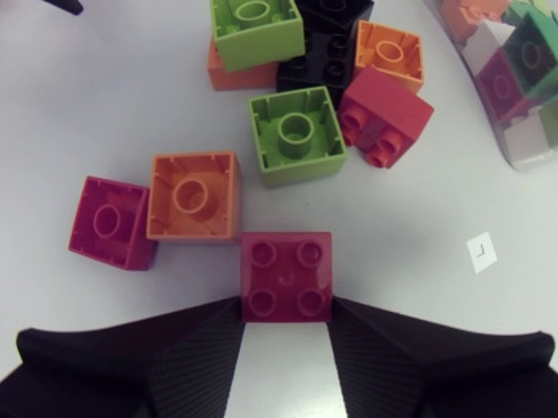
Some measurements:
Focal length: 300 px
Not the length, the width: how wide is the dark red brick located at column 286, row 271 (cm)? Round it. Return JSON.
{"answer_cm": 3}
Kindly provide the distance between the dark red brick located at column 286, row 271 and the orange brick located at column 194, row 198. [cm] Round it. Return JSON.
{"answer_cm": 5}
